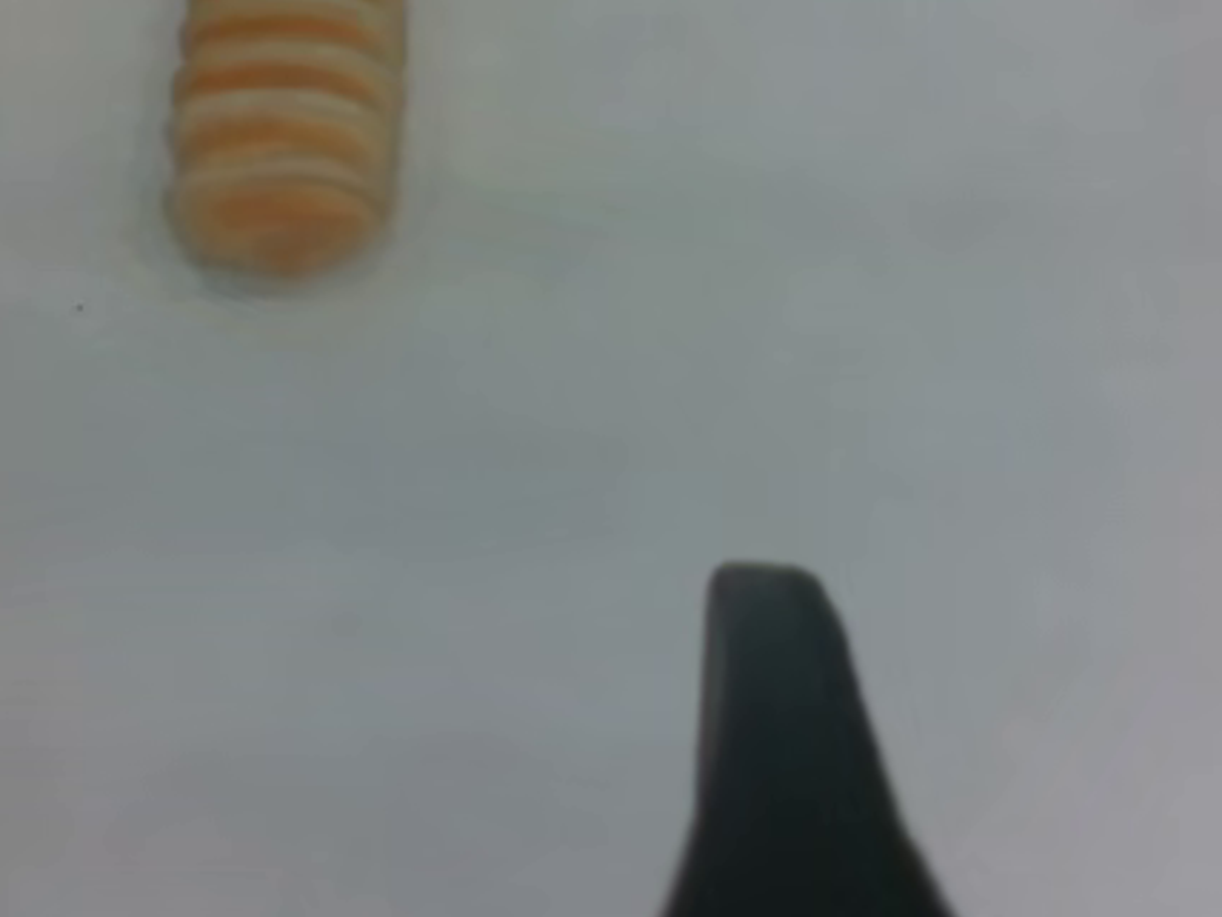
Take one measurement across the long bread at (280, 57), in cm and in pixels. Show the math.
True span ≈ 6.3 cm
Edges: (179, 51), (407, 65)
Span in pixels = √((407 - 179)² + (65 - 51)²) = 228 px
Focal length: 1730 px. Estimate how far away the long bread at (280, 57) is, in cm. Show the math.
Depth = focal length × true span / span in pixels = 1730 × 6.3 / 228 = 47.8 cm
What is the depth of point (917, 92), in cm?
52.9
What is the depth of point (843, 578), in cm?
44.5
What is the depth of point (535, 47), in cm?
52.9
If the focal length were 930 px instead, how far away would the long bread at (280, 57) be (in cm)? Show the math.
Depth = focal length × true span / span in pixels = 930 × 6.3 / 228 = 25.7 cm
